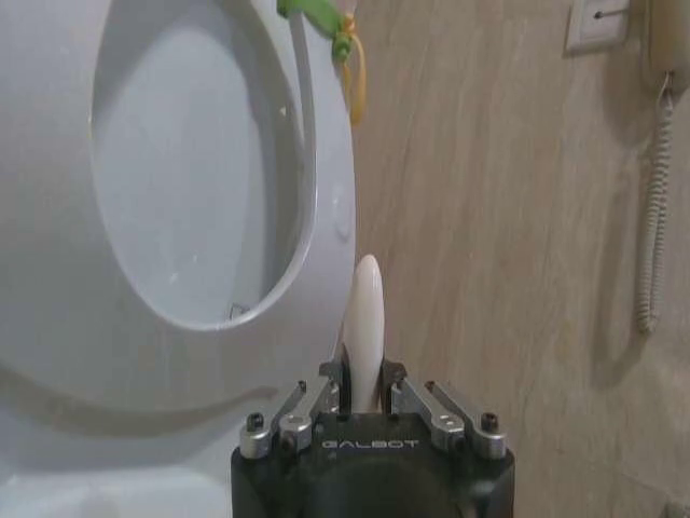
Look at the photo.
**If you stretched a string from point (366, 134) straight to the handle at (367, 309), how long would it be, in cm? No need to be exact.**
75 cm

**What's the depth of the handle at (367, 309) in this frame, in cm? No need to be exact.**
20 cm

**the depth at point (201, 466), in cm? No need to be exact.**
35 cm

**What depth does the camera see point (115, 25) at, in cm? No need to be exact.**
30 cm

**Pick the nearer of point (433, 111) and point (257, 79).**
point (257, 79)

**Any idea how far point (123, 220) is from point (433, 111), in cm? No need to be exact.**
67 cm

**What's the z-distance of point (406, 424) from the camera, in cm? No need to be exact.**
14 cm

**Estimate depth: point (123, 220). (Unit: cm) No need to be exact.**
30 cm

